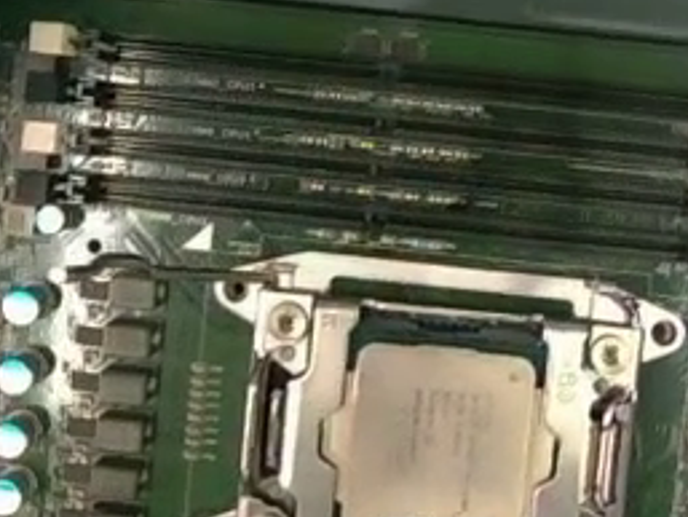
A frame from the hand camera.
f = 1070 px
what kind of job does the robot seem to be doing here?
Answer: working on a computer motherboard
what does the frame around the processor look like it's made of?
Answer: it looks like it's made of silvery metal.
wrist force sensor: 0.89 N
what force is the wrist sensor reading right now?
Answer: the wrist force sensor reads 0.89 N.
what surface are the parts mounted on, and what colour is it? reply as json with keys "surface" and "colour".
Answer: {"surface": "circuit board", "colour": "green"}
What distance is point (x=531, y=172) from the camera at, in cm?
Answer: It's about 23.0 centimeters away.
